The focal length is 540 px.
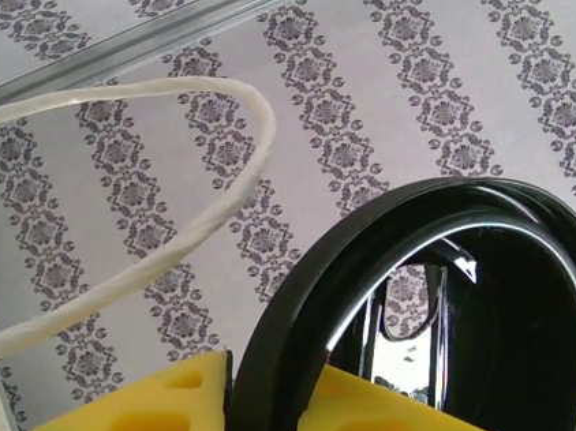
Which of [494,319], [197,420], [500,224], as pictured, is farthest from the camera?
[494,319]

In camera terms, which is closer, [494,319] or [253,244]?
[494,319]

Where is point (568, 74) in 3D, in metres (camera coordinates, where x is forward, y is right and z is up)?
(0.676, 0.348, 0.176)

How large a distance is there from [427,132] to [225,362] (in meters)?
0.629

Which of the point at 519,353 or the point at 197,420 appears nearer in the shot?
the point at 197,420

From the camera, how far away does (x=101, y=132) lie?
684mm

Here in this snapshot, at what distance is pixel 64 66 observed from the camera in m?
0.661

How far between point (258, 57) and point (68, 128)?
0.266 metres

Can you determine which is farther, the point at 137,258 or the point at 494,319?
the point at 137,258

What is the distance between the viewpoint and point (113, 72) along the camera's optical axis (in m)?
0.683

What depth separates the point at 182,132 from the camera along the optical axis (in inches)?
26.85

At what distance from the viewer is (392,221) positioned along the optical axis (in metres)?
0.085

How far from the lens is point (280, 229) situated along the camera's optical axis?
67.5cm

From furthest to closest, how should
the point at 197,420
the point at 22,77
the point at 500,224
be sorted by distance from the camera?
the point at 22,77, the point at 500,224, the point at 197,420

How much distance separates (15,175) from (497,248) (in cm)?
69.8

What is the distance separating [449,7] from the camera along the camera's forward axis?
681mm

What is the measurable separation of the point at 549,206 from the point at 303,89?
1.959 feet

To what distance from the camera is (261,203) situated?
0.677m

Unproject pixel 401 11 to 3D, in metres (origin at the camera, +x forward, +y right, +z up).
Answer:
(0.682, 0.145, 0.261)

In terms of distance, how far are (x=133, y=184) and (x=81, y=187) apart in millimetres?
69

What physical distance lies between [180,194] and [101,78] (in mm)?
185

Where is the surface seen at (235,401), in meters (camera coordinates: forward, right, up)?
(0.072, -0.007, -0.025)

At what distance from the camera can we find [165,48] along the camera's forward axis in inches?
26.72
